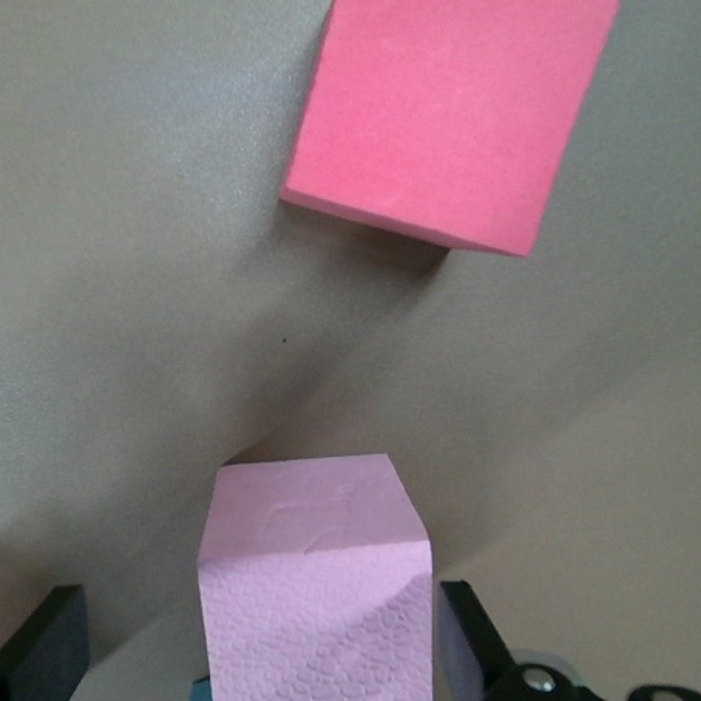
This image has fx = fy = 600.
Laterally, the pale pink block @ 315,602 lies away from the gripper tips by 0.014 m right.
